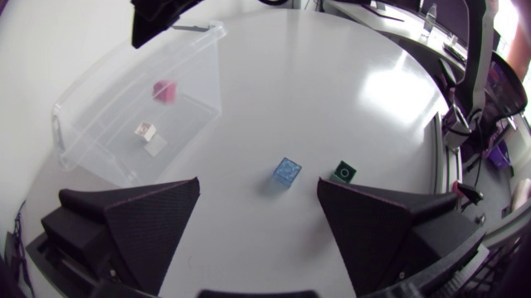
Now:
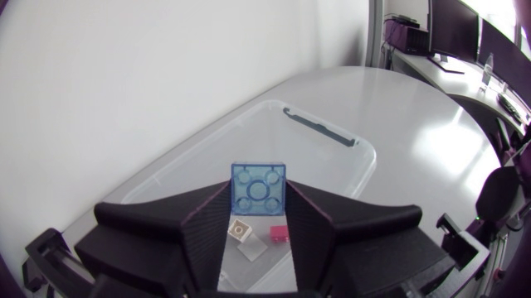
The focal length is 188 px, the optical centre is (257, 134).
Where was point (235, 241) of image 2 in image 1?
[142, 142]
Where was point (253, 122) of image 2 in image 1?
hidden
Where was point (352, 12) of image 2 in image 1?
out of view
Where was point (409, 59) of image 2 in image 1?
[342, 6]
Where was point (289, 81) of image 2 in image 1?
hidden
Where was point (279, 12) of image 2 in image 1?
out of view
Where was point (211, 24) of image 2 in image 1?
out of view
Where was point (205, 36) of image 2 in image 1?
out of view
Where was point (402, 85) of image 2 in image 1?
[322, 20]
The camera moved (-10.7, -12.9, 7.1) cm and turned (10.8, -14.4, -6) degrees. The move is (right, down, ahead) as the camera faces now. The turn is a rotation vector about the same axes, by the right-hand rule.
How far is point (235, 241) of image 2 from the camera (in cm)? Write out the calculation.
In image 1: (142, 142)
Lens distortion: too large to triangulate
Estimated depth ≈ 29.9 cm
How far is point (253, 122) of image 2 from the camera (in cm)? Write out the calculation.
In image 1: hidden, so can't triangulate
Estimated depth ≈ 28.5 cm
